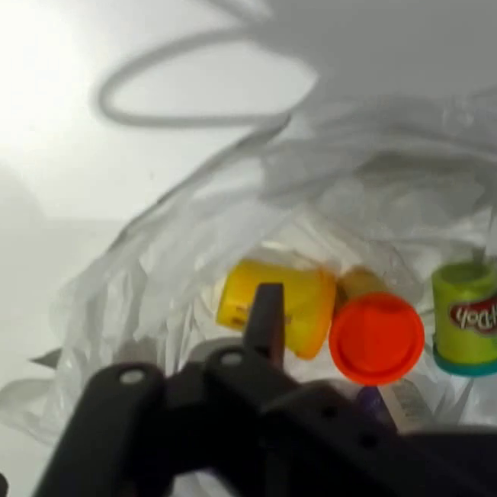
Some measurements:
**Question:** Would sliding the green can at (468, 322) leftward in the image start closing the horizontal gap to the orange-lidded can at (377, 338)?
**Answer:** yes

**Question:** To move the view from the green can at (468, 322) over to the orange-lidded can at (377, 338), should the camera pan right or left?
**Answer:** left

